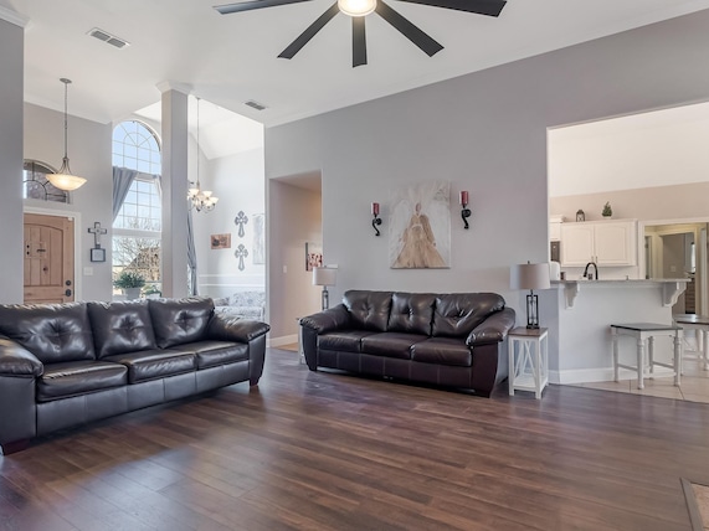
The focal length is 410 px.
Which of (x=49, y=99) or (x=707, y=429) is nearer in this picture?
(x=707, y=429)

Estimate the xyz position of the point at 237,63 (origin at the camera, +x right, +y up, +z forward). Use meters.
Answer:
(-1.37, 2.37, 4.83)

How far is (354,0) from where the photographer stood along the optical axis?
283 cm

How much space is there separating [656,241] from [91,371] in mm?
9423

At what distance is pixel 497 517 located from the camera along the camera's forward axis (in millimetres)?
1976

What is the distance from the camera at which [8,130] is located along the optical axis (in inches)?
150

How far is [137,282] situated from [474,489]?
273 inches

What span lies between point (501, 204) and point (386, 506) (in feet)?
11.8

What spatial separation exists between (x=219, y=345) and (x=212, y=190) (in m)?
6.64

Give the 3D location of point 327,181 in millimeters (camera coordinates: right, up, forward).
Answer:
(-409, 1248, 6142)

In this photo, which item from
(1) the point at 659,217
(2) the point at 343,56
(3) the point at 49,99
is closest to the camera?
(2) the point at 343,56

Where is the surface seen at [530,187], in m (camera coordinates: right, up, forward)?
(1.93, 0.85, 4.55)

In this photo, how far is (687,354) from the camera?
18.5 feet

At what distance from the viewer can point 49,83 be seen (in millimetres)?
5289

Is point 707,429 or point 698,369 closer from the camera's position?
point 707,429

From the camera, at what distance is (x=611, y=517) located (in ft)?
6.51

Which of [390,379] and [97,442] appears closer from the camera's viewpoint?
[97,442]

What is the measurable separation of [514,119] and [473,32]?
1037 millimetres

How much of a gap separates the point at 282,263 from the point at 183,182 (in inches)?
84.0

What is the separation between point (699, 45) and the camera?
12.4 feet

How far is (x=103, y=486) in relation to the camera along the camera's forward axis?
2.27m

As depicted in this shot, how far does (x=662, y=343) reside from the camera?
4621 millimetres

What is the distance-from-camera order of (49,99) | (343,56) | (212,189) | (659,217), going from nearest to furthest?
(343,56) < (49,99) < (659,217) < (212,189)
